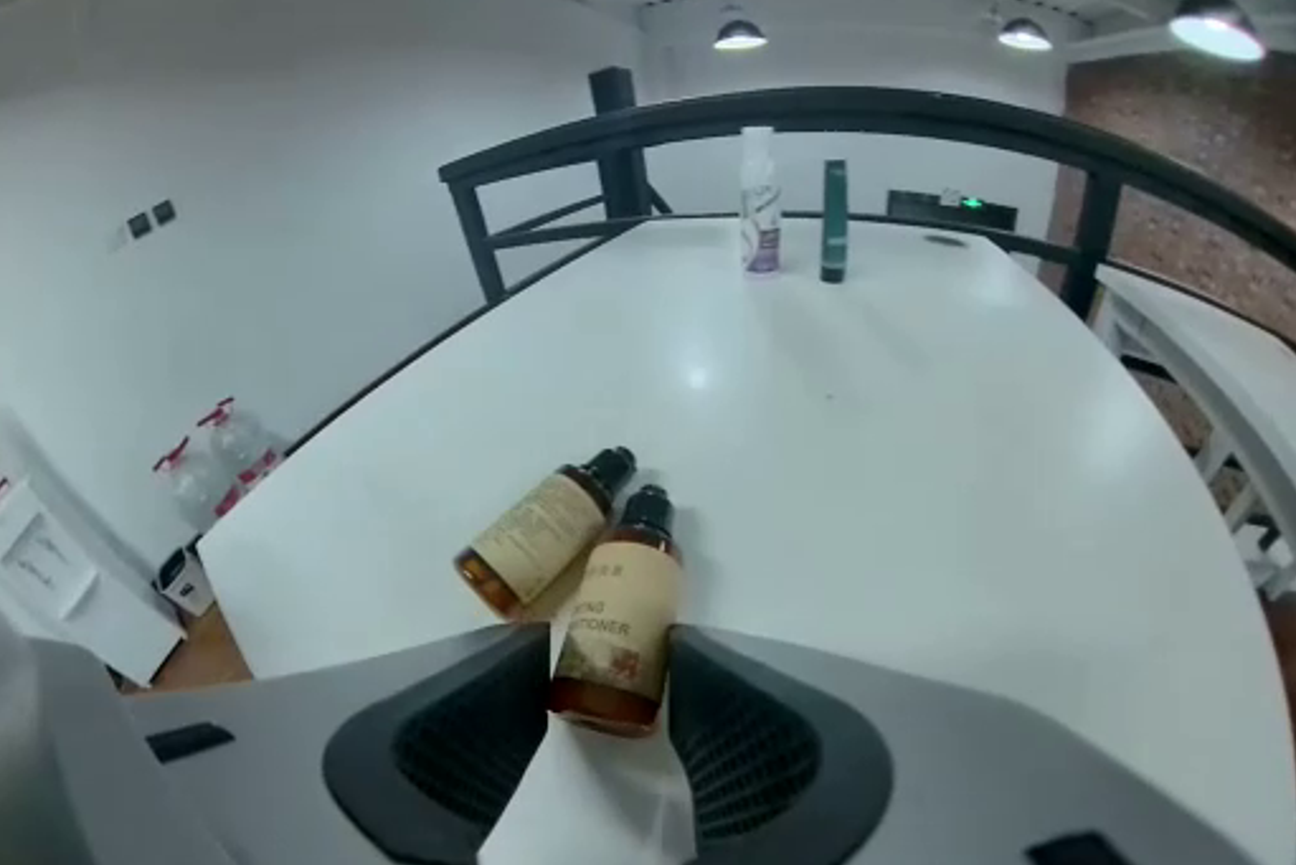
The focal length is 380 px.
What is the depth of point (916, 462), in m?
0.15
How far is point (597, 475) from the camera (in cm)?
14.6
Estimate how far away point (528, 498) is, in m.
0.13
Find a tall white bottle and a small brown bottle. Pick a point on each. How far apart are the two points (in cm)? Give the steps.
Tall white bottle: pixel (759, 181), depth ≈ 29.5 cm
Small brown bottle: pixel (607, 686), depth ≈ 9.3 cm
Offset in the image plane ≈ 32.4 cm
Depth offset = 29.5 - 9.3 = 20.2 cm
Total distance = sqrt(offset in the image plane^2 + depth offset^2) = sqrt(32.4^2 + 20.2^2) = 38.2 cm
